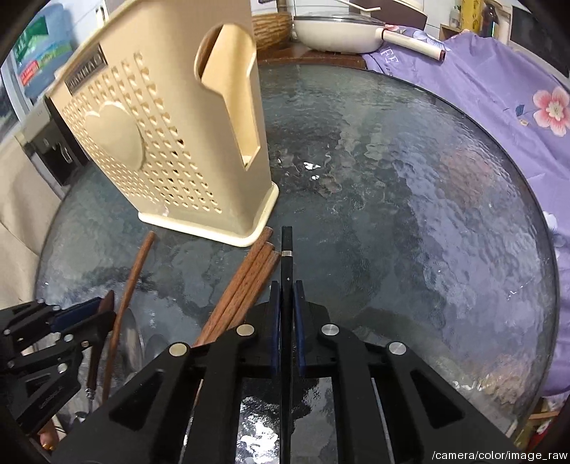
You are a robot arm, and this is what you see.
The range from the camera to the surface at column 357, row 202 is 0.17 metres.
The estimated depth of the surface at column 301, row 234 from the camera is 0.16 metres.
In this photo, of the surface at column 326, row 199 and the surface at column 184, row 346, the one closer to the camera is the surface at column 184, row 346.
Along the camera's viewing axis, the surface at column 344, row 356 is 0.06 metres out.
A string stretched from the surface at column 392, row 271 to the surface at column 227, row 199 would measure 0.11 metres.
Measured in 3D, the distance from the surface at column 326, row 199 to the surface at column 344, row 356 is 0.13 metres.
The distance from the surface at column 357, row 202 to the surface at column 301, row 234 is 0.05 metres.
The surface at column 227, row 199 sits 0.12 metres from the camera.
